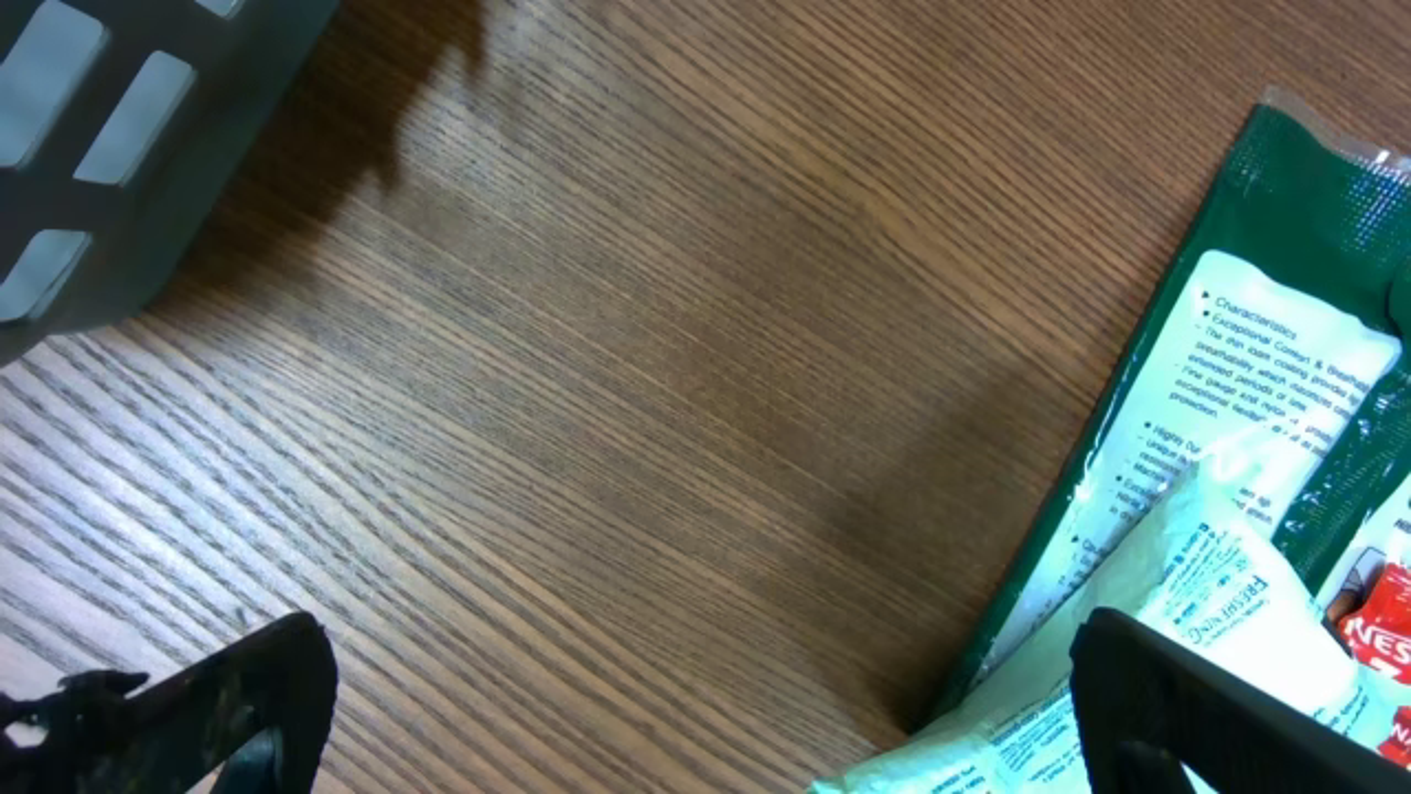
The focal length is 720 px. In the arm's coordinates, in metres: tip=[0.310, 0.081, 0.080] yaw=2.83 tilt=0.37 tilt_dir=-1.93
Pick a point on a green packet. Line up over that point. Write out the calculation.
Green packet: pixel (1262, 351)
Where the gripper would land: (696, 497)
Gap right in the image: about 0.139 m
Gap up in the image: about 0.041 m
Image right, in the arm's axes = (cos(yaw), sin(yaw)) = (cos(2.83), sin(2.83)) = (-0.952, 0.307)
Image up, in the arm's axes = (-sin(yaw), cos(yaw)) = (-0.307, -0.952)
Move = gap right * image right + gap up * image up = 0.139 * (-0.952, 0.307) + 0.041 * (-0.307, -0.952) = (-0.145, 0.004) m
Goal = tip + move = (0.310, 0.081) + (-0.145, 0.004) = (0.165, 0.085) m
Length of the move = sqrt((-0.145)^2 + 0.004^2) = 0.145 m
Already lined up (within 0.02 m)? 0.145 >= 0.02, so no
